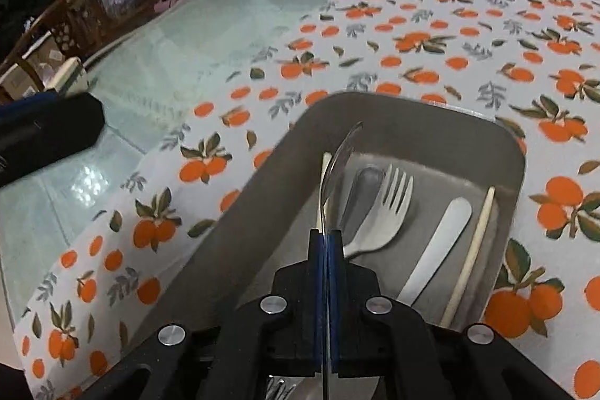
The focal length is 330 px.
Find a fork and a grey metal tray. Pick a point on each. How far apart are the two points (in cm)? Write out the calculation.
Fork: at (389, 210), depth ≈ 17.5 cm
Grey metal tray: at (456, 153), depth ≈ 17.5 cm
Offset across the image ≈ 5.1 cm
Depth offset = 17.5 − 17.5 = 0.0 cm
Distance = √(offset across the image² + depth offset²) = √(5.1² + 0.0²) = 5.1 cm
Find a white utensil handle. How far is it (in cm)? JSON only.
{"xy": [459, 210], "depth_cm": 17.0}
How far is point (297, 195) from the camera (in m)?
0.196
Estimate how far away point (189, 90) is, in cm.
36.6
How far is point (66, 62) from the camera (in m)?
0.457
